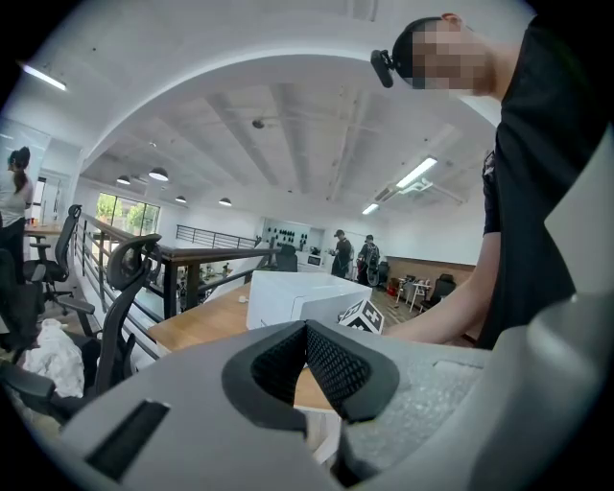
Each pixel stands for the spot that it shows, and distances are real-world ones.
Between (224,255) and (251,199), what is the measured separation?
18.071 feet

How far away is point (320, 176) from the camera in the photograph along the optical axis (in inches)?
184.16

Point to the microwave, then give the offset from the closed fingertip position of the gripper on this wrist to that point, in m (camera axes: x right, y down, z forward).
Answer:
(287, 293), offset (-0.060, 0.075, 0.277)

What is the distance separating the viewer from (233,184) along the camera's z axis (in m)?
5.757

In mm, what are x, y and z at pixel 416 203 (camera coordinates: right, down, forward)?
(3514, -1384, 3886)

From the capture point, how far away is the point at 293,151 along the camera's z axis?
11.120 ft

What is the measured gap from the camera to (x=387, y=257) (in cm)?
560.4

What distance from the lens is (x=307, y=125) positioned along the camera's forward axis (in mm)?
2489

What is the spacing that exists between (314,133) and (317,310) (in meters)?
3.554

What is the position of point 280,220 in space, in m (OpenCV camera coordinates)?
(-1.037, -1.091, 5.746)

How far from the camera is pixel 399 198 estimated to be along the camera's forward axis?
396.1 cm

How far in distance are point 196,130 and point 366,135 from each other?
4.348 metres

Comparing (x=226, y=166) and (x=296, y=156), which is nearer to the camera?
(x=296, y=156)

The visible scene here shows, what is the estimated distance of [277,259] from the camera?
6.969 feet

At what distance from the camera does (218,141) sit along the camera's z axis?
3319mm

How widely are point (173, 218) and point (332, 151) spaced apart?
707.2cm

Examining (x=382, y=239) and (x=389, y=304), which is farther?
(x=382, y=239)

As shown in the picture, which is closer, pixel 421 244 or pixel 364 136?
pixel 364 136
